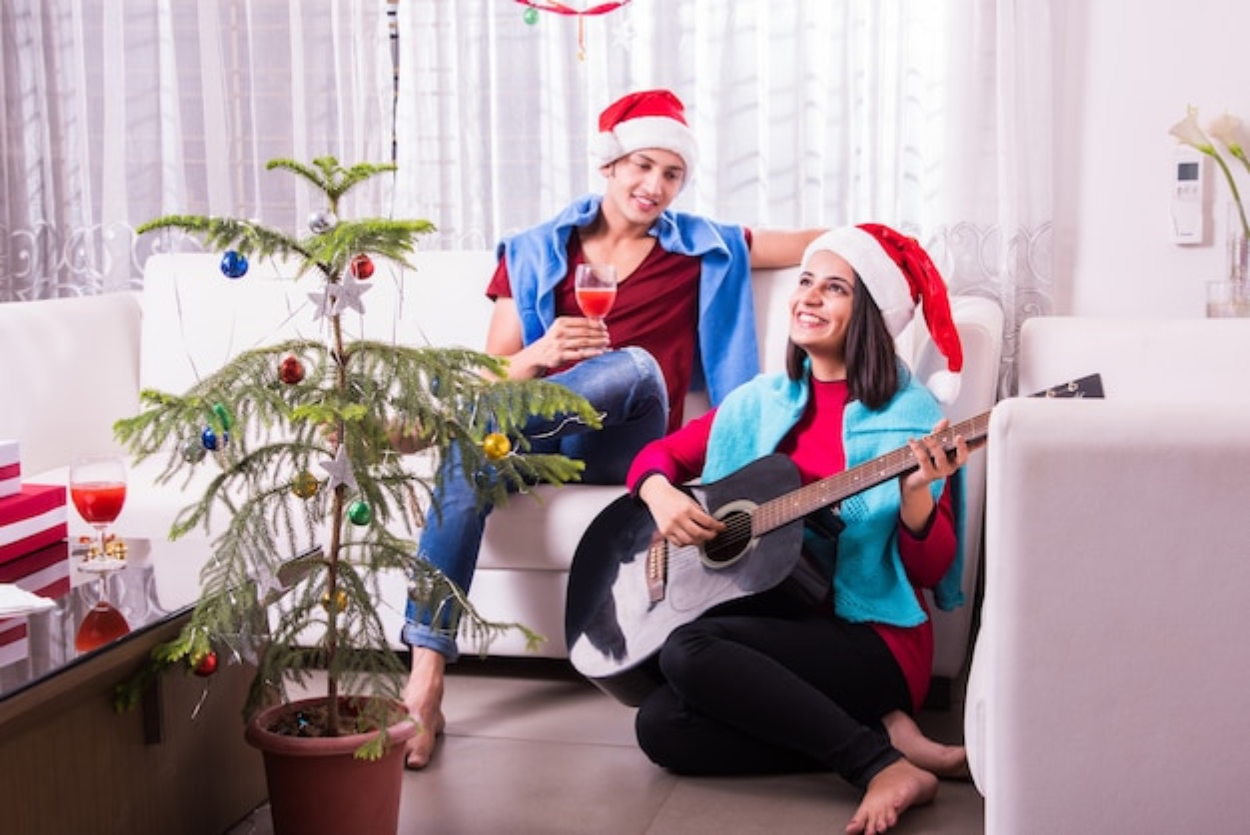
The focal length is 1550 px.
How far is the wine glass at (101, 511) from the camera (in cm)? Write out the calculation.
Endpoints: (97, 460), (103, 646)
Actual span: about 26.6 cm
Apparent span = sqrt((103 - 97)^2 + (646 - 460)^2) = 186 px
Distance = focal length * actual span / apparent span = 1550 * 26.6 / 186 = 221.7 cm
